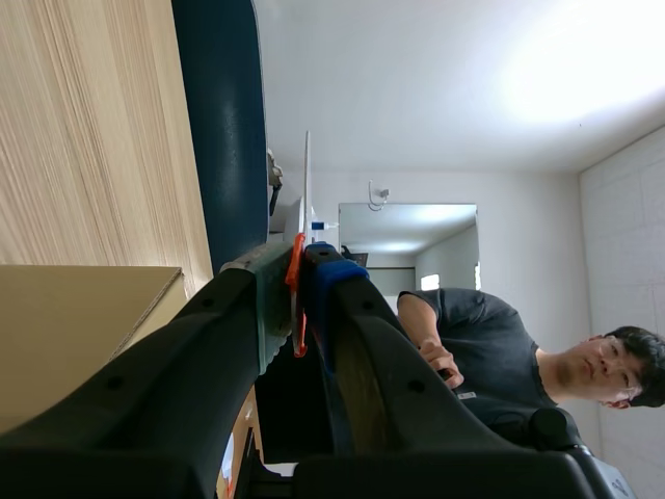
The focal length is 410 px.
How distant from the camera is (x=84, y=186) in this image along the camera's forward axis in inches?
11.44

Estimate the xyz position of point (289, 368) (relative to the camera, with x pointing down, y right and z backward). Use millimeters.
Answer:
(314, -128, -1051)

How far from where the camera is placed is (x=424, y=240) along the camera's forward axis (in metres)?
3.094

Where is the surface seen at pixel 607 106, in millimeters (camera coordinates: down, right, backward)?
(-622, 1189, -1778)

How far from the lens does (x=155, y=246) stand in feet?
1.336

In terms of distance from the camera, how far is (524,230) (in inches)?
100.57

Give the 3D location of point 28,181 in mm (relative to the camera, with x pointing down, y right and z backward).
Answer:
(-39, -184, -237)

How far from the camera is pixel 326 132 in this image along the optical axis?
212.4 cm

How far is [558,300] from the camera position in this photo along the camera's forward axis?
247.7 centimetres

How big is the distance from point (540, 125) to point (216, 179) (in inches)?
74.00

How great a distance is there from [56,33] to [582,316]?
2.807m

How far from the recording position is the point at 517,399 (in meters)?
1.070

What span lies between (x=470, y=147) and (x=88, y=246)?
222.8 centimetres

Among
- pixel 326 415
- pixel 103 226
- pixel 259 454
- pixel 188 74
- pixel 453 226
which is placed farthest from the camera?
pixel 453 226

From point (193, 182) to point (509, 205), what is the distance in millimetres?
2435

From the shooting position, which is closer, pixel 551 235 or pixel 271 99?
pixel 271 99

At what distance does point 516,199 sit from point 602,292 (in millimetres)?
735

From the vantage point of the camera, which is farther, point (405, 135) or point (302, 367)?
point (405, 135)

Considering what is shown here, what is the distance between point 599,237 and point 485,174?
0.755 metres

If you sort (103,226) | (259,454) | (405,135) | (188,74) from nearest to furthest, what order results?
(103,226) < (188,74) < (259,454) < (405,135)

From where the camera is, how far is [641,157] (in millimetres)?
2034

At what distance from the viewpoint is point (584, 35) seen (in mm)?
1342

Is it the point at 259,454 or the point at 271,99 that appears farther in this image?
the point at 271,99
